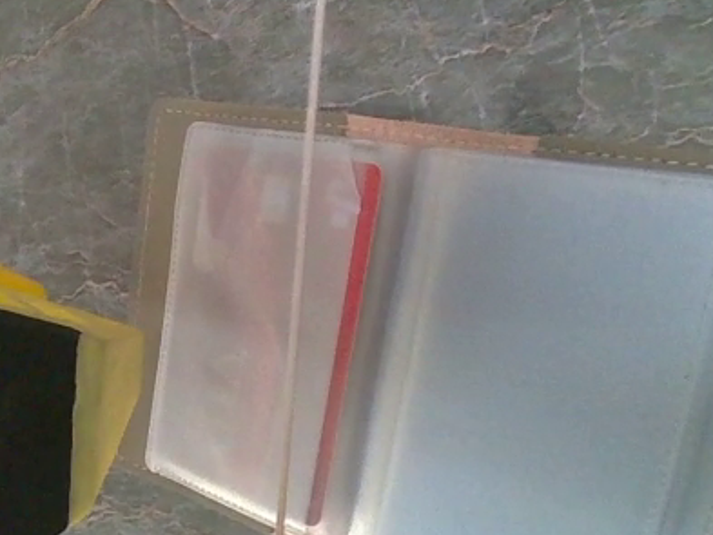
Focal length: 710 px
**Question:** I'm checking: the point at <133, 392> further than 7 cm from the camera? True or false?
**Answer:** true

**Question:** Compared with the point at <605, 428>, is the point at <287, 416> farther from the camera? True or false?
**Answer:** true

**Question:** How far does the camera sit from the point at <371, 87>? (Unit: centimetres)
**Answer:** About 17.1 cm from the camera.

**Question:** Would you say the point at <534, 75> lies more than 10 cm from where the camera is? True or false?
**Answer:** true

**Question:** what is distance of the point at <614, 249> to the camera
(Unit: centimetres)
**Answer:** 13.7 cm or so.

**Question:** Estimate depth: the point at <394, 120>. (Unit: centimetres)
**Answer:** Its depth is about 16.8 cm.

